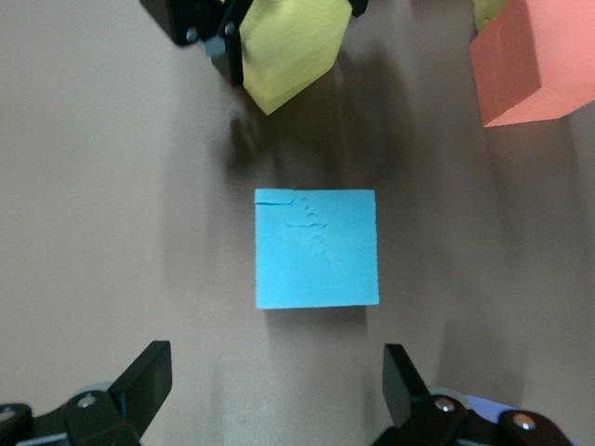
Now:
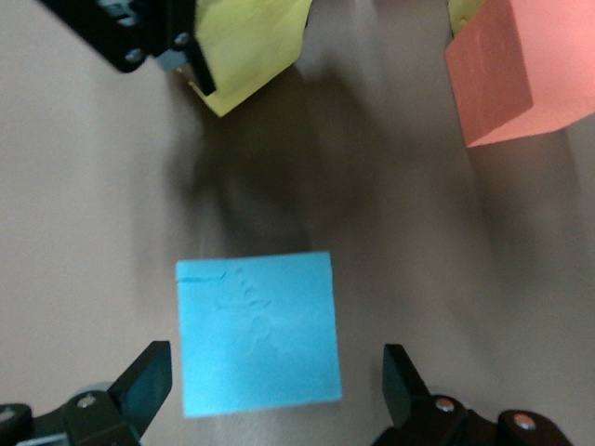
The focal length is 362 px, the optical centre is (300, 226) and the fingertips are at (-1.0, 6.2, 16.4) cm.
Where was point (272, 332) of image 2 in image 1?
[327, 248]
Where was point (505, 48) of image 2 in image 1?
[520, 41]
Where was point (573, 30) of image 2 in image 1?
[577, 28]
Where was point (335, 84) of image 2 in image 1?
[377, 68]
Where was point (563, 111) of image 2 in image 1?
[566, 95]
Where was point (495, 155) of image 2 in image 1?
[508, 137]
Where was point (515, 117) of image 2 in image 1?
[526, 98]
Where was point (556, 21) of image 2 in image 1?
[563, 21]
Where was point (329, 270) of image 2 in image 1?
[374, 204]
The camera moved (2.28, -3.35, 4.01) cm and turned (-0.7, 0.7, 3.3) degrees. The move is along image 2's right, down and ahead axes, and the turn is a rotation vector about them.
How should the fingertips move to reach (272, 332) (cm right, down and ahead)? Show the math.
Match in image 1: (327, 248)
Lens distortion: small
With the camera's turn undone = (327, 248) rotated by (0.7, -0.7, -3.3) degrees = (324, 242)
Disparity in y = 242 − 332 = -90 px
Pixels from centre = 242 − 226 = 16 px
Depth = (focal length × move down − pixels from centre × move ahead) / disparity = (362 × (-3.35) − 16 × 4.01) / (-90) = (-1212.7 − 64.16) / (-90) = -1276.86 / (-90) = 14.2 cm
Right of the camera = (x − centre x) × depth / focal length = (272 − 300) × 14.2 / 362 = -1.1 cm
Down from the camera = (y − centre y) × depth / focal length = (332 − 226) × 14.2 / 362 = 4.2 cm
From the fingertips = (right, down, depth) − fingertips = (-1.1, 4.2, 14.2) − (-1.0, 6.2, 16.4) = (-0.1, -2.0, -2.2) cm
Is that point where the fingertips would close? no
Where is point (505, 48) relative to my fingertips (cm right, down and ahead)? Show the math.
Match in image 1: (520, 41)
Lens distortion: small
With the camera's turn undone = (520, 41) rotated by (0.7, -0.7, -3.3) degrees = (504, 24)
Disparity in y = 24 − 48 = -24 px
Pixels from centre = 24 − 226 = -202 px
Depth = (focal length × move down − pixels from centre × move ahead) / disparity = (362 × (-3.35) − (-202) × 4.01) / (-24) = (-1212.7 − (-810.02)) / (-24) = -402.68 / (-24) = 16.8 cm
Right of the camera ≈ 9.7 cm
Down from the camera ≈ -8.3 cm
From the fingertips = (right, down, depth) − fingertips = (9.7, -8.3, 16.8) − (-1.0, 6.2, 16.4) = (10.7, -14.5, 0.4) cm
Is that point where the fingertips would close? no
